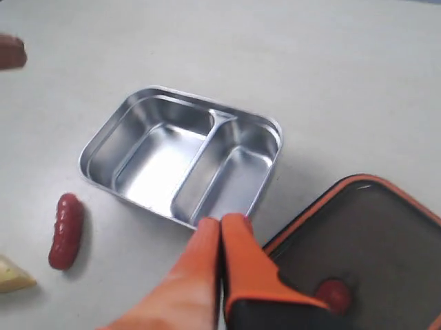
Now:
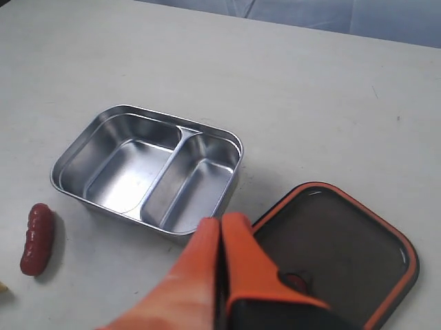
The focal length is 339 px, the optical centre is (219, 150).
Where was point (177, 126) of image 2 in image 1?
[209, 111]
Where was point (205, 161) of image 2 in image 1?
[239, 148]
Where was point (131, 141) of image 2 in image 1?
[160, 127]
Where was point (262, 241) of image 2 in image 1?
[301, 239]
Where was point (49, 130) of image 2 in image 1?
[77, 116]
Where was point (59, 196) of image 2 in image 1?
[88, 185]
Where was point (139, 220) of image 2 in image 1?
[169, 215]
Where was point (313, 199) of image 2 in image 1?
[362, 193]
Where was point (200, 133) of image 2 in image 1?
[235, 118]
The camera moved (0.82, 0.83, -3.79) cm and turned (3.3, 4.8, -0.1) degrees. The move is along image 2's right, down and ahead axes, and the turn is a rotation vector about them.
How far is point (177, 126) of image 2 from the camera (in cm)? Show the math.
In image 1: (209, 111)
Lens distortion: small
Corrected for the turn = (209, 111) rotated by (-3.3, -4.8, 0.1) degrees = (181, 130)
Disparity in x = 181 - 177 = 4 px, too small to triangulate
Depth by eye ≈ 44.7 cm
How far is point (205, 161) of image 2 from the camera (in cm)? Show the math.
In image 1: (239, 148)
Lens distortion: small
Corrected for the turn = (239, 148) rotated by (-3.3, -4.8, 0.1) degrees = (211, 168)
Disparity in y = 168 - 161 = 7 px, too small to triangulate
Depth by eye ≈ 47.1 cm
